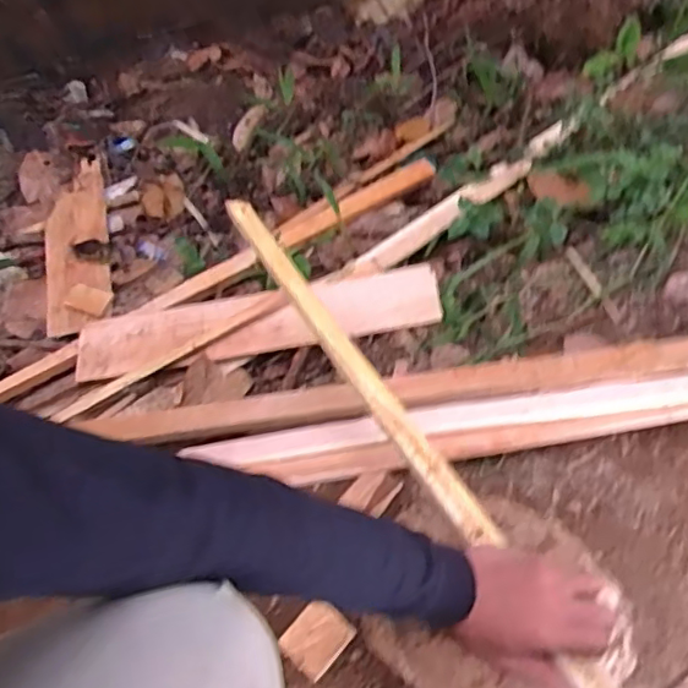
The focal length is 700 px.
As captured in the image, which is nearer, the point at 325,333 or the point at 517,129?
the point at 325,333

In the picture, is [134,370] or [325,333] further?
[134,370]

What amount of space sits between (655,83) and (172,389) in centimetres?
85.6

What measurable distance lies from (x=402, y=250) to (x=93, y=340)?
1.650ft

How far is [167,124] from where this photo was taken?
1.411 metres

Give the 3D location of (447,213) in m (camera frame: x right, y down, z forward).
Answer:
(0.169, -0.213, 1.138)

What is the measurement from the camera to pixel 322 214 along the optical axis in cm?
121.0

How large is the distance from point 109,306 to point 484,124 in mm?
782

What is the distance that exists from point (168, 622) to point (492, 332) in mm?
690

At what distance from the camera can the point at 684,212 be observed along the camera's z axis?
0.936 meters

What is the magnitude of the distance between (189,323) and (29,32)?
1178 millimetres

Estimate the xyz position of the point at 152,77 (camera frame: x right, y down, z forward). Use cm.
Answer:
(-43.4, -60.3, 157.8)

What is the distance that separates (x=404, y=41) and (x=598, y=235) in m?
0.771

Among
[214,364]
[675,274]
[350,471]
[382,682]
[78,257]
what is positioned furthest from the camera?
[78,257]

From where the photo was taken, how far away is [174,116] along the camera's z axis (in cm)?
142.4

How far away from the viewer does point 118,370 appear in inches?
41.11

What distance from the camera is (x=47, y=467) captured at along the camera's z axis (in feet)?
1.026

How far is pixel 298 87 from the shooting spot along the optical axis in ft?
4.848

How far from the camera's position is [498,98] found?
1.416 metres

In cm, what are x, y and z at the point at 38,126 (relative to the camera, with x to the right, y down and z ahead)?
(-59.6, -42.4, 136.0)

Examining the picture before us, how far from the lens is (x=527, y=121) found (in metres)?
1.252

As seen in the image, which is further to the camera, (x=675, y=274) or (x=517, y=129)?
(x=517, y=129)

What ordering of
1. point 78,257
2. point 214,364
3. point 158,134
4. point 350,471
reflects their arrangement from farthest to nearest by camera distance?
1. point 158,134
2. point 78,257
3. point 214,364
4. point 350,471
